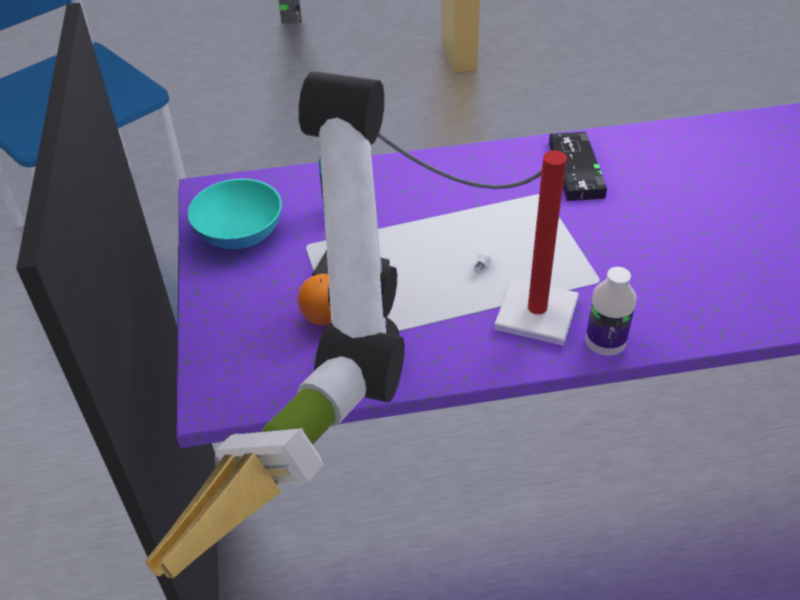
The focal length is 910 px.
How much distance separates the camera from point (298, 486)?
2112 mm

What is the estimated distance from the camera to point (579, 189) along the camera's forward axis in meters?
1.51

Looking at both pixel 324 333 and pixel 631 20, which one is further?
pixel 631 20

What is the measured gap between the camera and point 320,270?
4.588ft

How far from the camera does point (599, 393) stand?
7.475 feet

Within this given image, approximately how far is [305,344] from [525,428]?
3.372ft

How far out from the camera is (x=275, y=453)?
79.2 centimetres

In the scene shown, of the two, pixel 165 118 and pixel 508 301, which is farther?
pixel 165 118

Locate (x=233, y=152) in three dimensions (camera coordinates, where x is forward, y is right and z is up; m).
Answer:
(3.031, -0.555, 0.491)

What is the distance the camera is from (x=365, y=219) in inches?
37.04

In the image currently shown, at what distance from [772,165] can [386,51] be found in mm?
2125

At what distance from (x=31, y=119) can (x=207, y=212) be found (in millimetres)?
1152

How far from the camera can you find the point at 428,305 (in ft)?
4.46

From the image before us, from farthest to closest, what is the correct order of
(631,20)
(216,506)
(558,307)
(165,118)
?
(631,20), (165,118), (558,307), (216,506)

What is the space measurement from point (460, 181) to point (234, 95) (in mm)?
2243

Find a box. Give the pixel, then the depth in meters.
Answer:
[579,166], 1.552 meters

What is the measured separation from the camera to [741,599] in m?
1.89

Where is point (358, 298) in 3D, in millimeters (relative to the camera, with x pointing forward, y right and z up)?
(919, -42, 2)

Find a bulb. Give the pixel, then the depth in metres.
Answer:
[482,261], 1.398 metres
